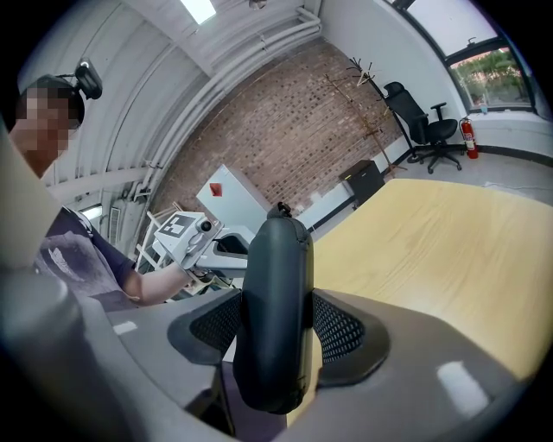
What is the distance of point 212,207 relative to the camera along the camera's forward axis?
1.434 m

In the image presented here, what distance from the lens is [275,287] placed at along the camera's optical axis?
0.257ft

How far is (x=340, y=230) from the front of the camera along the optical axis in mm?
427

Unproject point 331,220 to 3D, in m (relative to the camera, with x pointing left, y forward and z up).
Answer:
(-0.860, 1.960, 0.053)

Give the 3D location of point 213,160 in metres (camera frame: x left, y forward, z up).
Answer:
(0.967, 1.786, 0.987)

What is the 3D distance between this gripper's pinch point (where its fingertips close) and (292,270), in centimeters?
3.8

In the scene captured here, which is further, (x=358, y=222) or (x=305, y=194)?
(x=305, y=194)

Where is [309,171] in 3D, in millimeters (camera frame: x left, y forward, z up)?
(-489, 1813, 775)

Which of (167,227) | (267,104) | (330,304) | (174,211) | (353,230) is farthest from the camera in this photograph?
(174,211)

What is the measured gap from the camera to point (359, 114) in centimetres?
122.6

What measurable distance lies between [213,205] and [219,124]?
1.278 m

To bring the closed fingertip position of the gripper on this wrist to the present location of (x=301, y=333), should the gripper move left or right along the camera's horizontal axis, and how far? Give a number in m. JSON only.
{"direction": "right", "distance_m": 0.024}

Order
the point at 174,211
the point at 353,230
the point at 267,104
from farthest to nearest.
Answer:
the point at 174,211
the point at 267,104
the point at 353,230

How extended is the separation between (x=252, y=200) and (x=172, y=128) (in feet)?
4.958

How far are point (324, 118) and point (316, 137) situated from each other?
31.4 centimetres

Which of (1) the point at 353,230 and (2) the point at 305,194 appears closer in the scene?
(1) the point at 353,230

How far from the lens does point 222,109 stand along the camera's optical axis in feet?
4.876

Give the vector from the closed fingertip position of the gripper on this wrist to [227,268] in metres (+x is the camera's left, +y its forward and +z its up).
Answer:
(0.051, 0.039, 0.000)

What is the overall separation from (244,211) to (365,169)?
1502 mm

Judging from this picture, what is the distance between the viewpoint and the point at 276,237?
0.295 feet

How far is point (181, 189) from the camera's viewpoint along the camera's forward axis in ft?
6.393

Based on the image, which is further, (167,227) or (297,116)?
(297,116)

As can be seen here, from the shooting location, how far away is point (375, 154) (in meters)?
1.615

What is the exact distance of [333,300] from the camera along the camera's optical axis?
7.4 cm

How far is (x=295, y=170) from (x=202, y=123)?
1636mm

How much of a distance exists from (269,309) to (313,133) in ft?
6.870

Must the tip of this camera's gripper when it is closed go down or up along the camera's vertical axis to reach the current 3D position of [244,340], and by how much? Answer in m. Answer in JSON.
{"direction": "down", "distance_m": 0.032}
